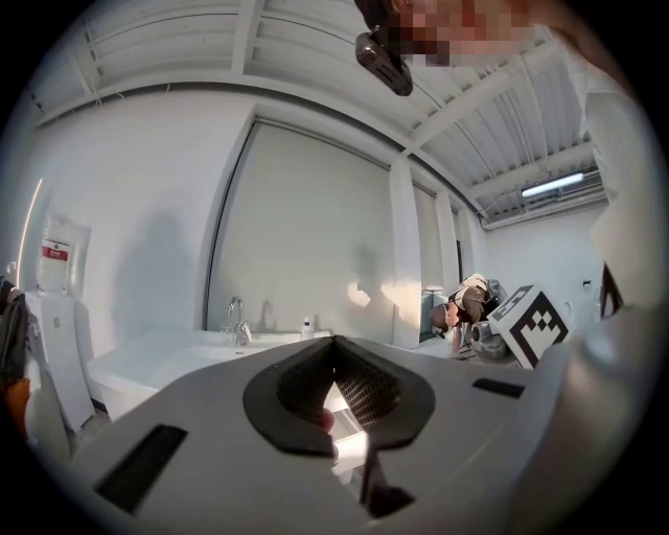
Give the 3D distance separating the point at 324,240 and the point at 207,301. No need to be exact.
around 0.9 m

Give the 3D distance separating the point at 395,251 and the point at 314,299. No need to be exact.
around 1.0 m

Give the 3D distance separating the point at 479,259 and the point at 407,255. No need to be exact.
around 2.4 m

